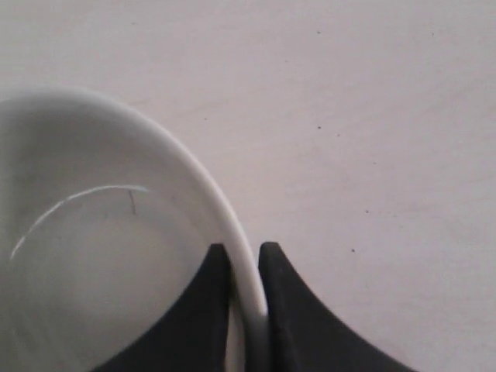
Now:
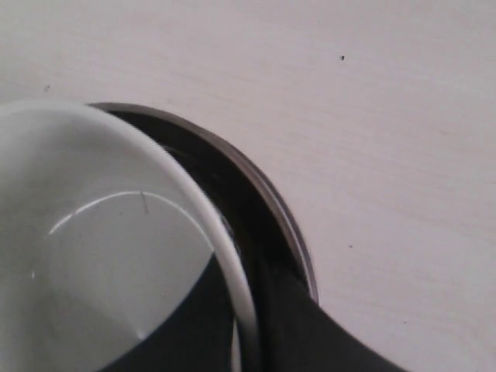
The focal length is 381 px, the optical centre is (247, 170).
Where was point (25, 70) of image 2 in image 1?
out of view
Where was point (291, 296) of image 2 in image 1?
on the gripper
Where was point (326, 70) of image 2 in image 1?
out of view
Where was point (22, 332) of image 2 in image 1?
out of view
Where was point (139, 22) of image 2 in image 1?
out of view
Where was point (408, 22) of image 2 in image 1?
out of view
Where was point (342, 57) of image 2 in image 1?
out of view
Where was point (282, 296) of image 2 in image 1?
on the gripper
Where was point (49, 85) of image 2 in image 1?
out of view
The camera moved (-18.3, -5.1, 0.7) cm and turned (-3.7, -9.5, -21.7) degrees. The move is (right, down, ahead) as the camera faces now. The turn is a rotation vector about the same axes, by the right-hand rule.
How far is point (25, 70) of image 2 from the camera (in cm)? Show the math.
In image 1: out of view, so can't triangulate
Depth ~ 23.8 cm
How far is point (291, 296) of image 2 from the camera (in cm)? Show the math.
In image 1: it moves with the camera, so can't triangulate
Depth ~ 8.5 cm
